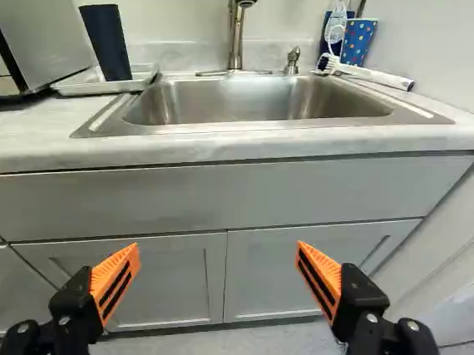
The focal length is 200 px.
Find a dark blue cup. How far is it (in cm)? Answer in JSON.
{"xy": [109, 45], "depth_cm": 47.6}
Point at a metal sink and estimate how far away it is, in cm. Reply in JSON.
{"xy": [233, 99], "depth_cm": 67.7}
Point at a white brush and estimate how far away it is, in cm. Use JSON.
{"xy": [370, 76], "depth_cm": 56.1}
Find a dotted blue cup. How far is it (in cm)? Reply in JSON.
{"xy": [359, 41], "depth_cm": 57.6}
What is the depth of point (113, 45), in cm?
48.0
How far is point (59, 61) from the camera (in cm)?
51.0
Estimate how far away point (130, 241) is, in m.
0.42
